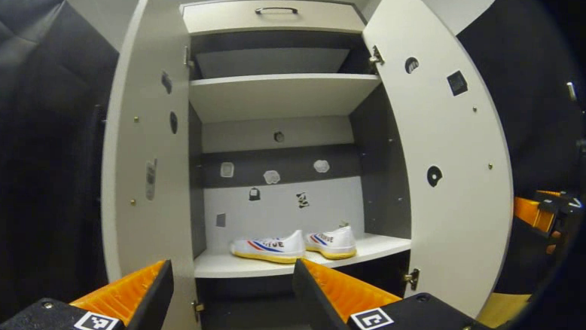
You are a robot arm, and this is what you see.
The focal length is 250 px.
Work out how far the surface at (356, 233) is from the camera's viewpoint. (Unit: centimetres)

72 centimetres

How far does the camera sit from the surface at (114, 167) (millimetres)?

152 millimetres

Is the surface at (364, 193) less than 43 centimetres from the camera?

Nope

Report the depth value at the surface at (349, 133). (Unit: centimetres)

77 centimetres

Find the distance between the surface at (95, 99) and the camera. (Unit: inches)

27 inches

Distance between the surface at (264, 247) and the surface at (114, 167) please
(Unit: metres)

0.37 metres

